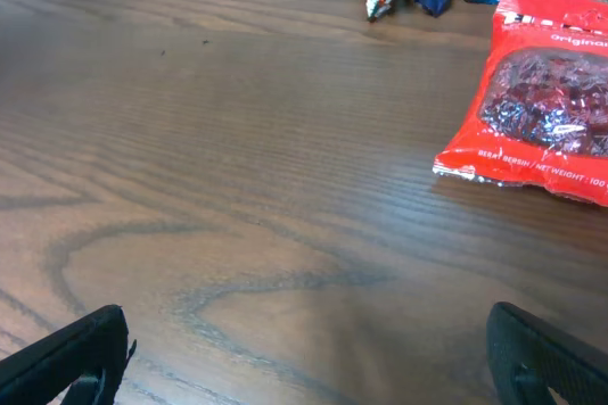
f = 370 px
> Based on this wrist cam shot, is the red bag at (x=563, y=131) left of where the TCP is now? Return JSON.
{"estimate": false}
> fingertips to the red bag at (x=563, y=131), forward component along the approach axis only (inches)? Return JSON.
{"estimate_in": 4.2}
